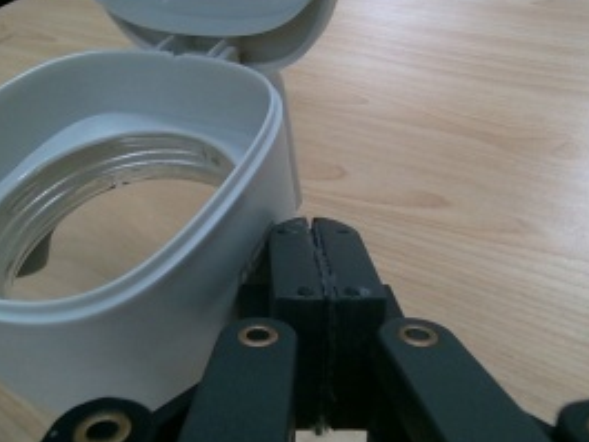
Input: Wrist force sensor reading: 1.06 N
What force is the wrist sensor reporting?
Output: 1.06 N
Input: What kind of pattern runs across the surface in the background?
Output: Wood grain
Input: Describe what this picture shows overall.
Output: A pale grey-white plastic container with its hinged lid open stands on a light wooden surface, and a clear ridged ring can be seen inside it. A black gripper with its two fingers closed together reaches in from the bottom, right beside the container.
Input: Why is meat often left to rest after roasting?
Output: Resting lets the juices settle back through the meat so less is lost when it is carved.
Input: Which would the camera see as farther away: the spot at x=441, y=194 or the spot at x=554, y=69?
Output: spot at x=554, y=69
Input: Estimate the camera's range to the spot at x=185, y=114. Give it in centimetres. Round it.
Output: 16
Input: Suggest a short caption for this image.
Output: Gripper beside an open container
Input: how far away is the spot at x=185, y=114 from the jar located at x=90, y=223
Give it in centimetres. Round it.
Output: 10
